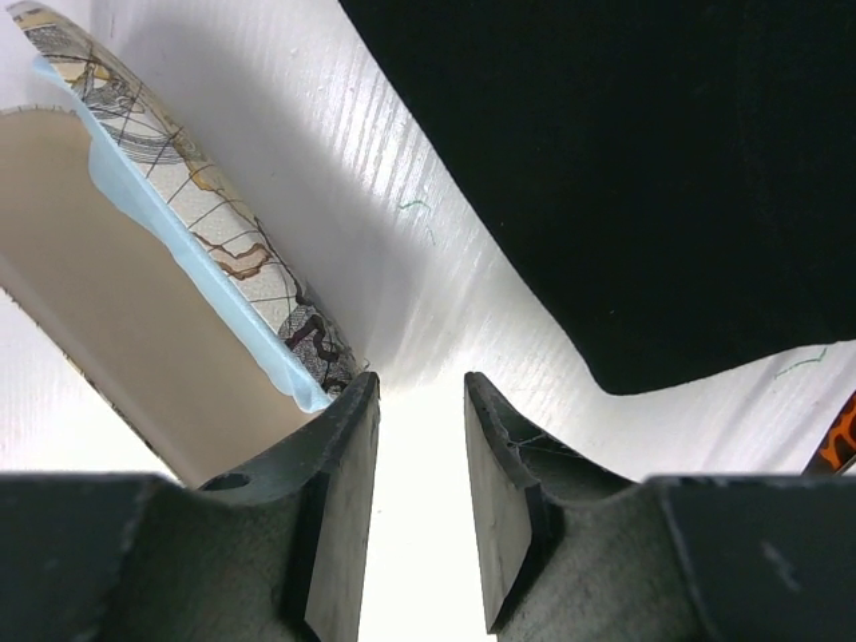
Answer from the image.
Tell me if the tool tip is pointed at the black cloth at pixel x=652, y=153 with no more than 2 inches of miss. Nope.
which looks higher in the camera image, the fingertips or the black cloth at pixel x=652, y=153 The black cloth at pixel x=652, y=153.
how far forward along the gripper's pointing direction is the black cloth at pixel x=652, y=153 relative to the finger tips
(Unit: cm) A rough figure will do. 4 centimetres.
